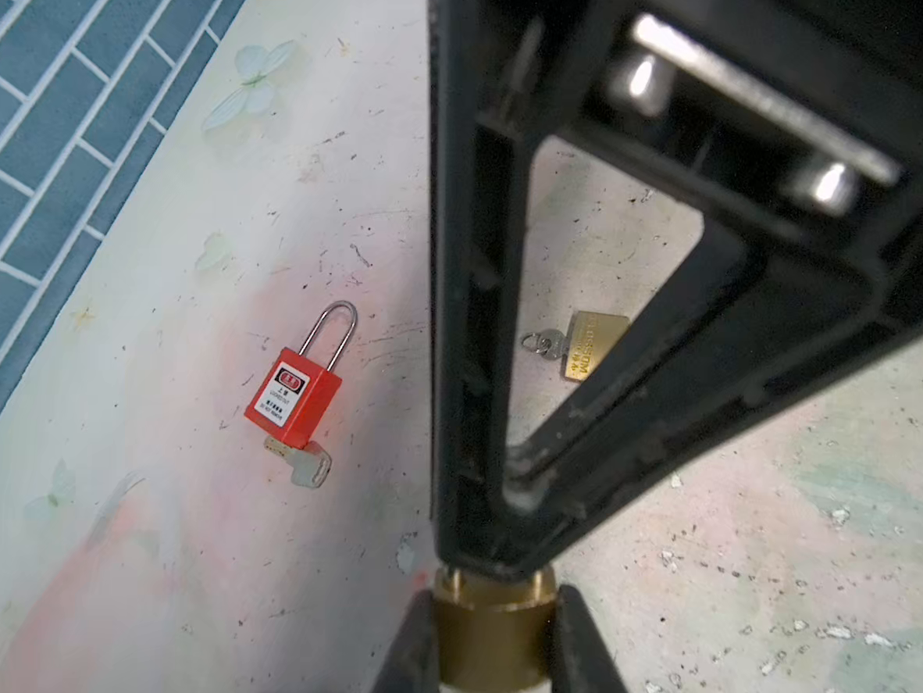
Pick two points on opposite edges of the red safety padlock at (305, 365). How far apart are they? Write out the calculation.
Real size ≈ 4.2 cm
Endpoints: (282, 351), (339, 386)
Apparent size = √((339 - 282)² + (386 - 351)²) = 67 px
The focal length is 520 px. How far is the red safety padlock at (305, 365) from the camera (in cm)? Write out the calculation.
Distance from the camera = focal length × real size / apparent size = 520 × 4.2 / 67 = 32.6 cm
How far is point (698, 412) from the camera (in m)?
0.067
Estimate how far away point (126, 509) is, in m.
0.345
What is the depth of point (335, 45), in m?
0.490
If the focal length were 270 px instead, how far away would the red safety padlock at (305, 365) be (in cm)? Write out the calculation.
Distance from the camera = focal length × real size / apparent size = 270 × 4.2 / 67 = 16.9 cm
